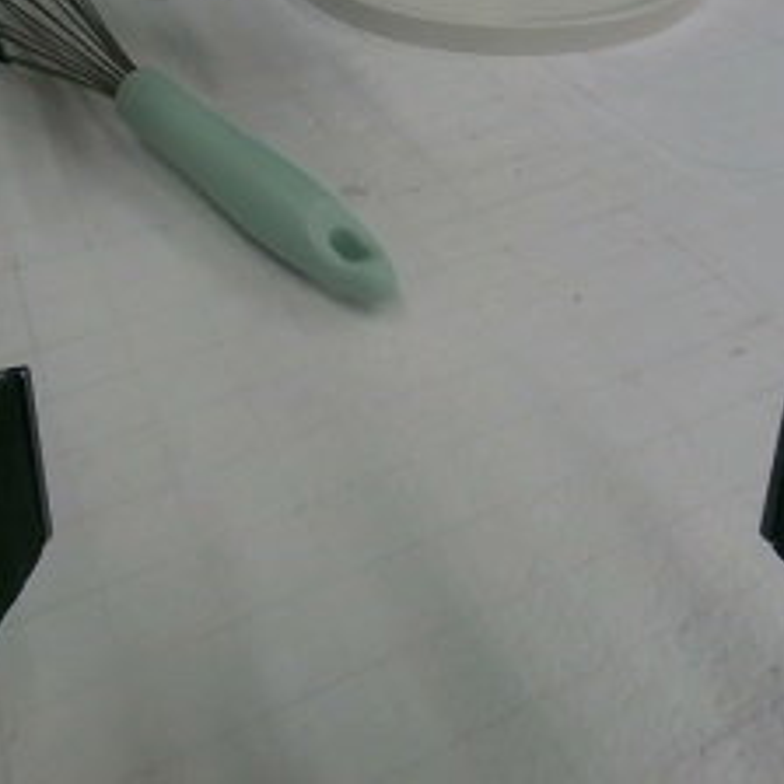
If the whisk had to be moved to sit on the centre marker, should it go right or left?
right
If this photo were printed on thin paper, held up to a light and viewed from the back, on which side would the mint-green handle be: right or left?
right
To retreat from the mint-green handle, should a gripper at the image's centre head left or right in the picture?
right
Which of the image's two halves, right or left, should you print if you want the whisk out of the print?
right
